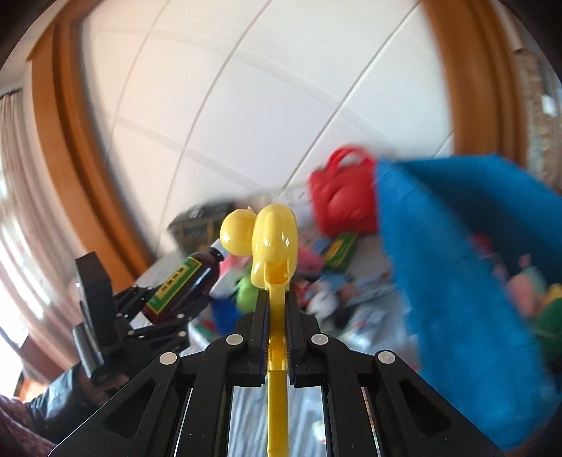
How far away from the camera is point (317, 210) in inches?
27.40

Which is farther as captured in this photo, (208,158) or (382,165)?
(208,158)

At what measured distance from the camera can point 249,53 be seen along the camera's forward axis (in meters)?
0.53

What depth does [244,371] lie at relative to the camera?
0.214 feet

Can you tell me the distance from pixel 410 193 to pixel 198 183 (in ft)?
2.48

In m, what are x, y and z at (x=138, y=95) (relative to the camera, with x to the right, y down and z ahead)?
(-0.570, -0.594, 0.604)

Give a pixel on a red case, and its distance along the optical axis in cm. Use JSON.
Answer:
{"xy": [342, 196], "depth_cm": 63.5}

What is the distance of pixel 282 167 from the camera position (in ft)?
2.48

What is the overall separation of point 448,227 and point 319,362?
24.7 cm

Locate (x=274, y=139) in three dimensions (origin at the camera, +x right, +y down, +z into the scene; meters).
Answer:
(-0.009, -0.347, 0.699)

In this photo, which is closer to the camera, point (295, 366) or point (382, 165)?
point (295, 366)

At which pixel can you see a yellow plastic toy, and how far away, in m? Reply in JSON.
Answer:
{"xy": [272, 239], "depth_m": 0.126}

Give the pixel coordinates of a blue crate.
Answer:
(456,274)

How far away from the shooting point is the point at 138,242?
93.9cm

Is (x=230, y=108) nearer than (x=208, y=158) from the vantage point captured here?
Yes

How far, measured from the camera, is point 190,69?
0.56m

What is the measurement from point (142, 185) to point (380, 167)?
3.124ft

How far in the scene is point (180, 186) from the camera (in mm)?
831

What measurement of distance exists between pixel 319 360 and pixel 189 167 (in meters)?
0.86

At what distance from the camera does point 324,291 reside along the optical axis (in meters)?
0.45
